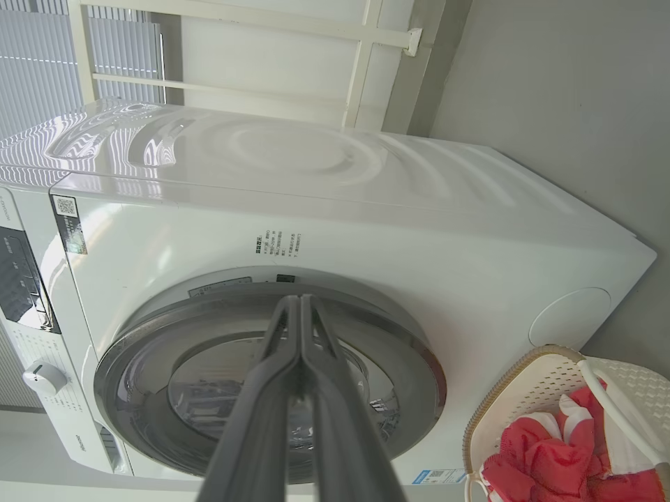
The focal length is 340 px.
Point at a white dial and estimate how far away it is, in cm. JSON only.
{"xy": [42, 377], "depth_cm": 50.1}
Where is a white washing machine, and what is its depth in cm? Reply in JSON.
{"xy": [151, 215], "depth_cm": 36.6}
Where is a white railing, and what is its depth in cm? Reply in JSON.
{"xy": [362, 32], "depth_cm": 102.3}
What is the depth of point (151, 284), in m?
0.415
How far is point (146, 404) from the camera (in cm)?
49.7
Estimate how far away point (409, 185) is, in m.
0.469
